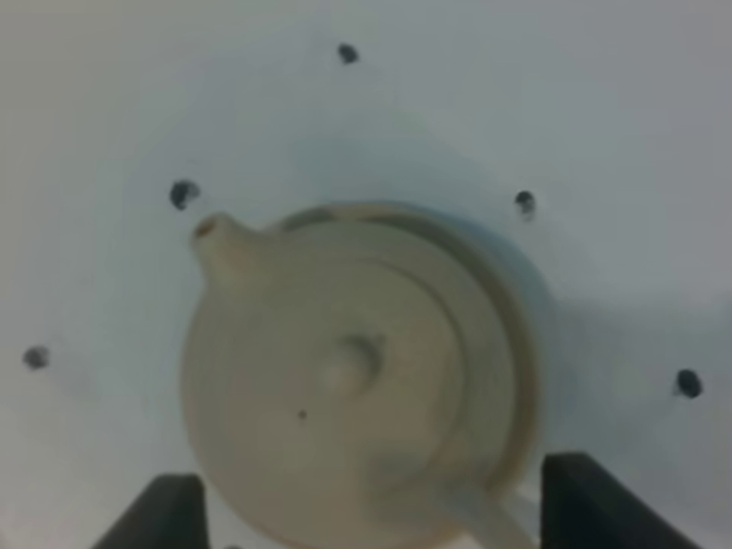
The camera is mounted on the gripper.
The approach-axis offset between the TCP and the brown teapot at pixel (346, 382) is 3.3 inches.
